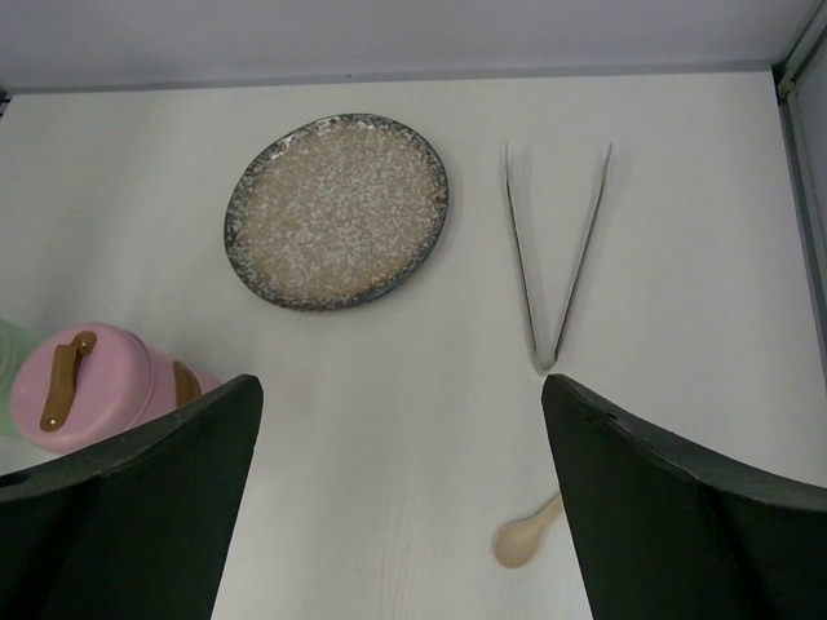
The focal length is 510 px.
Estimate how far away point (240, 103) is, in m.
0.717
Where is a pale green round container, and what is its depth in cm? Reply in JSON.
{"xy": [18, 341], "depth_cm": 45.8}
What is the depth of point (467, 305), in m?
0.544
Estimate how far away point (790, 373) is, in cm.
46.8
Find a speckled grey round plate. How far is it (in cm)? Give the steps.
Pixel: (337, 212)
Edge pixels: (226, 211), (446, 211)
Apparent size = 446 - 226 = 220 px
Real size ≈ 27.2 cm
Distance from the camera = focal length × real size / apparent size = 510 × 27.2 / 220 = 63.1 cm
